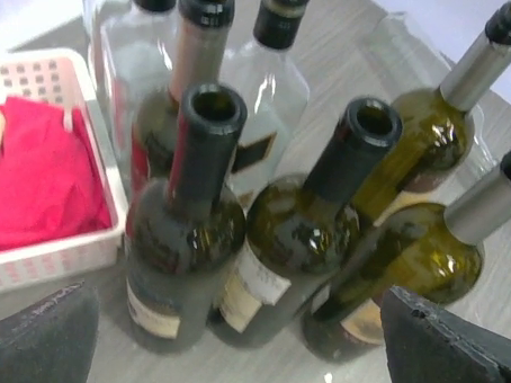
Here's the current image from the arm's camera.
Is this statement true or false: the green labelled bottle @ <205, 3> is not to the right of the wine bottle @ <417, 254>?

True

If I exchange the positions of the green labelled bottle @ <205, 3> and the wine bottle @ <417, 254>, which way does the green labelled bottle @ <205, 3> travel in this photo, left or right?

Right

